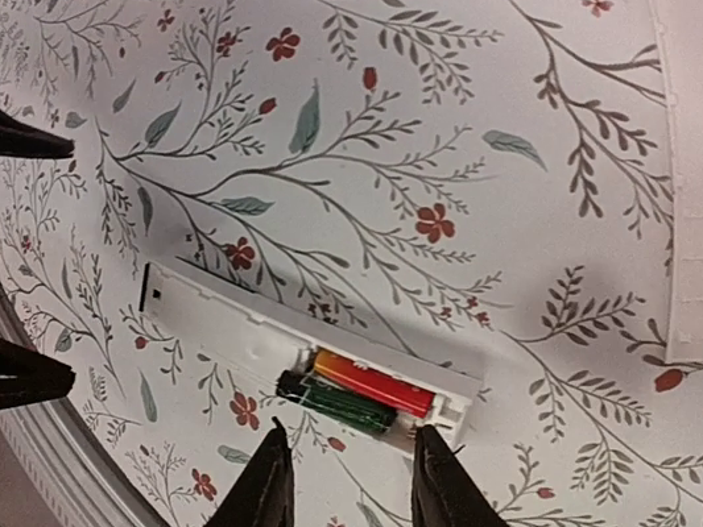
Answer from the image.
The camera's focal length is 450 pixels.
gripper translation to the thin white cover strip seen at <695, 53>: right 4.7 in, up 3.5 in and forward 2.6 in
